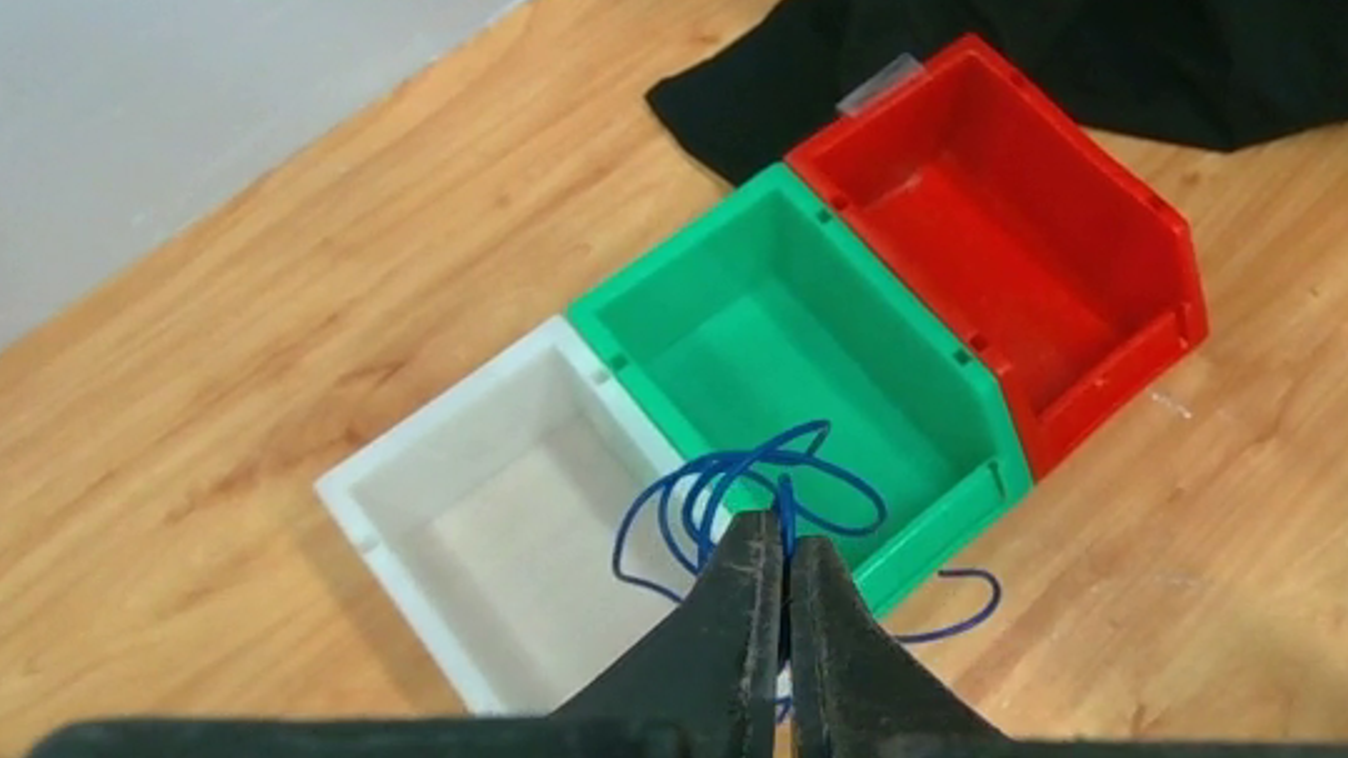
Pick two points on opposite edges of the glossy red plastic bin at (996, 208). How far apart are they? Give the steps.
Physical span ≈ 18.1 cm
Opposite edges: (901, 83), (1142, 389)
Apparent span = √((1142 − 901)² + (389 − 83)²) = 390 px
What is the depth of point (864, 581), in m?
0.448
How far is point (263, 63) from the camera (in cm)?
51.9
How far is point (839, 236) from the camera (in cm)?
47.3
